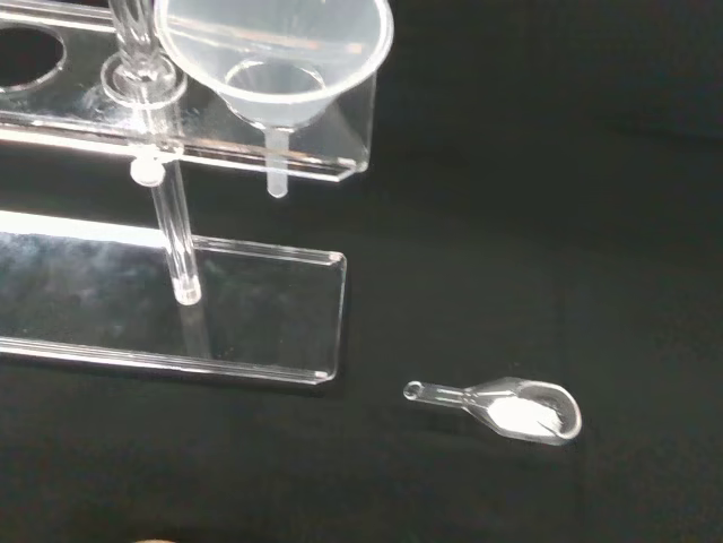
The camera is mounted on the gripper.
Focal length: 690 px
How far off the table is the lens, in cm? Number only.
39.6
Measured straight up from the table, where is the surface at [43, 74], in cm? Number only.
17.4
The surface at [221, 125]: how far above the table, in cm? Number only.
18.4
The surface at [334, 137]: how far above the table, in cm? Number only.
18.7
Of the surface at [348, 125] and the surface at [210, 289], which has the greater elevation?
surface at [348, 125]
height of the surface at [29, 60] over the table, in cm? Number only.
17.4
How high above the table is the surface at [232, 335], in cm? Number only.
0.0
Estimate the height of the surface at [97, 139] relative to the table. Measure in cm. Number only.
17.8
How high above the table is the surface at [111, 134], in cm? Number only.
18.0
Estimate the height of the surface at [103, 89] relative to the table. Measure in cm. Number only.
18.3
